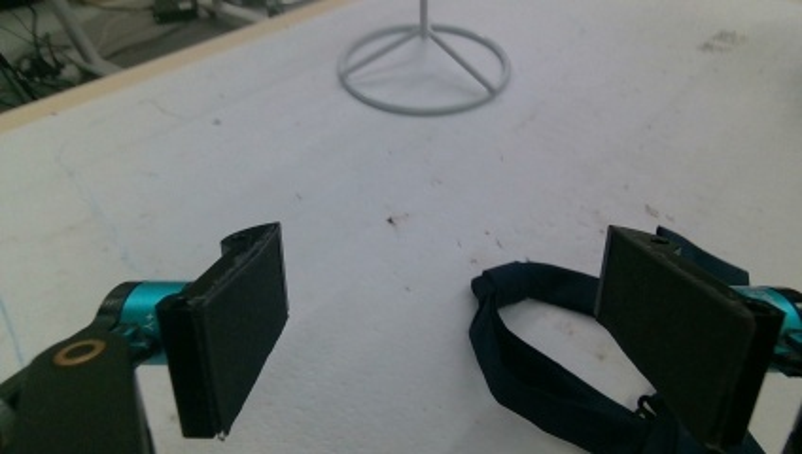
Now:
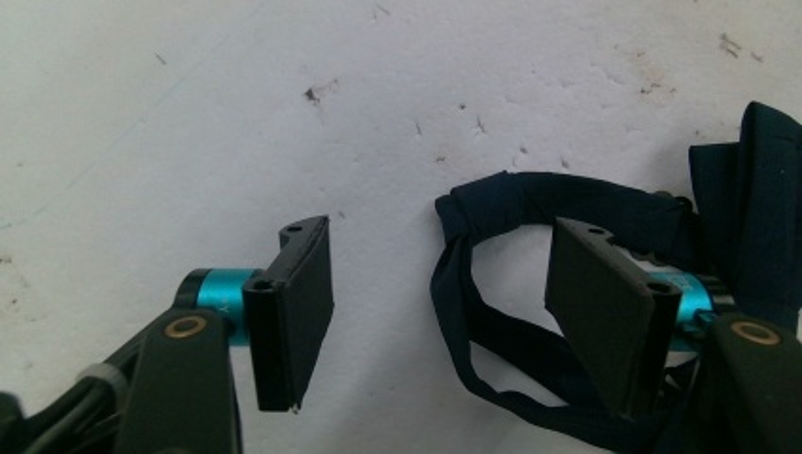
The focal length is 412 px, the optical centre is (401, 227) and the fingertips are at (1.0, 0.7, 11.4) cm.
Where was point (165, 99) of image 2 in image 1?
[298, 217]
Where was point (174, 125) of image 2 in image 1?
[301, 231]
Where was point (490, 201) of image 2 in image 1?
[509, 275]
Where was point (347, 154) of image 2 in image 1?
[412, 254]
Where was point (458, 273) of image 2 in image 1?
[490, 315]
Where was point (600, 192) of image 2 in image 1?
[579, 280]
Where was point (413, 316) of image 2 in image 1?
[455, 356]
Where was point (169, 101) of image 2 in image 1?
[300, 218]
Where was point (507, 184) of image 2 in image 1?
[519, 268]
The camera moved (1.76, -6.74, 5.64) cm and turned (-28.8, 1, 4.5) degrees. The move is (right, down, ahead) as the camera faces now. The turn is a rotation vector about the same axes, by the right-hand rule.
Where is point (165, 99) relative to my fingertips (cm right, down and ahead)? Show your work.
Match in image 1: (298, 217)
Lens distortion: small
Corrected for the turn = (298, 217) rotated by (28.8, -1, -4.5) degrees = (264, -2)
Shift in y = -2 - 99 = -101 px
Pixels from centre = -2 - 227 = -229 px
Depth = (focal length · move down - pixels from centre · move ahead) / shift = (412 · (-6.74) - (-229) · 5.64) / (-101) = (-2776.88 - (-1291.56)) / (-101) = -1485.32 / (-101) = 14.7 cm
Right of the camera = (x - centre x) · depth / focal length = (165 - 401) · 14.7 / 412 = -8.4 cm
Down from the camera = (y - centre y) · depth / focal length = (99 - 227) · 14.7 / 412 = -4.6 cm
Offset = (right, down, depth) - fingertips = (-8.4, -4.6, 14.7) - (1.0, 0.7, 11.4) = (-9.4, -5.3, 3.3) cm
Between the fingers? no
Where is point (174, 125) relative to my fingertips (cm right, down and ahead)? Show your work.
Match in image 1: (301, 231)
Lens distortion: small
Corrected for the turn = (301, 231) rotated by (28.8, -1, -4.5) degrees = (271, 15)
Shift in y = 15 - 125 = -110 px
Pixels from centre = 15 - 227 = -212 px
Depth = (focal length · move down - pixels from centre · move ahead) / shift = (412 · (-6.74) - (-212) · 5.64) / (-110) = (-2776.88 - (-1195.68)) / (-110) = -1581.2 / (-110) = 14.4 cm
Right of the camera = (x - centre x) · depth / focal length = (174 - 401) · 14.4 / 412 = -7.9 cm
Down from the camera = (y - centre y) · depth / focal length = (125 - 227) · 14.4 / 412 = -3.6 cm
Offset = (right, down, depth) - fingertips = (-7.9, -3.6, 14.4) - (1.0, 0.7, 11.4) = (-8.9, -4.3, 3.0) cm
Between the fingers? no
